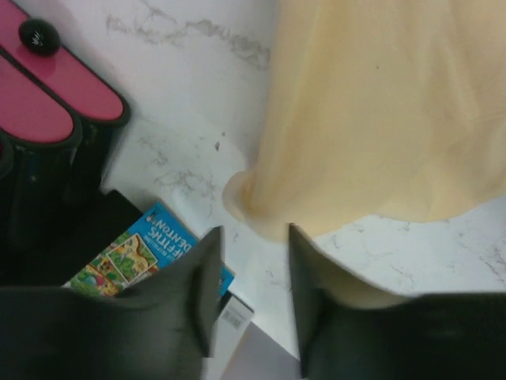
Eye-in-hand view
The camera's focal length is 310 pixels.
Question: how far do I still have to push forward to be even with the fabric located at (385, 124)
(Unit: cm)
Answer: 10.9 cm

Question: Compute the lateral displacement of the fabric located at (385, 124) from the center of the fingertips. (Unit: cm)
Answer: Right by 10.0 cm

